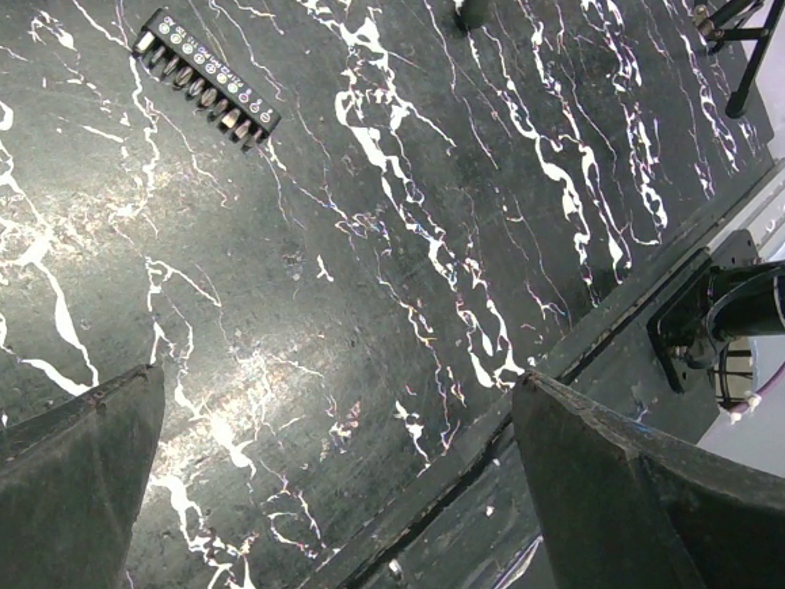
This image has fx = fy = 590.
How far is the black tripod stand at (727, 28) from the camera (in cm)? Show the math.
Actual size ≈ 7.9 cm
Opposite edges: (693, 12), (768, 47)
Size in the image = sqrt((768 - 693)^2 + (47 - 12)^2) = 83 px
Depth = focal length * actual size / size in the image = 590 * 7.9 / 83 = 56.2 cm
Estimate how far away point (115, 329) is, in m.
0.263
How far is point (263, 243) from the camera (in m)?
0.305
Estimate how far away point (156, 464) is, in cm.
26.6
